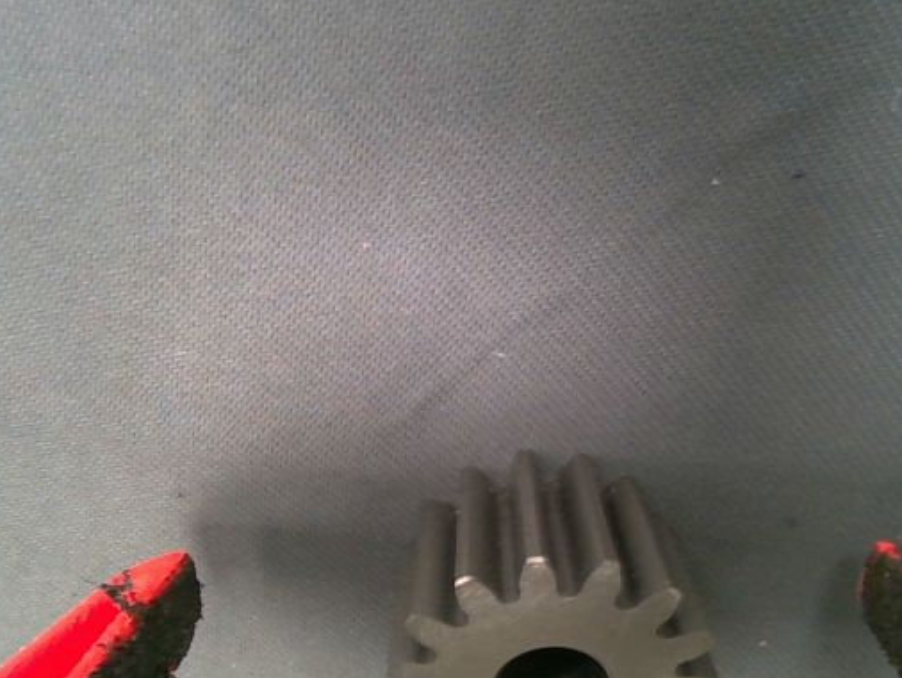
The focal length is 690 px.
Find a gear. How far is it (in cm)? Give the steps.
Location: (553, 644)
Opposite edges: (400, 625), (705, 625)
Apparent size = 705 - 400 = 305 px
True size ≈ 3.8 cm
Distance from the camera = focal length × true size / apparent size = 690 × 3.8 / 305 = 8.6 cm
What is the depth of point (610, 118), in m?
0.084
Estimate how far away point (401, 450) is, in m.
0.103
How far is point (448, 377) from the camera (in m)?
0.098
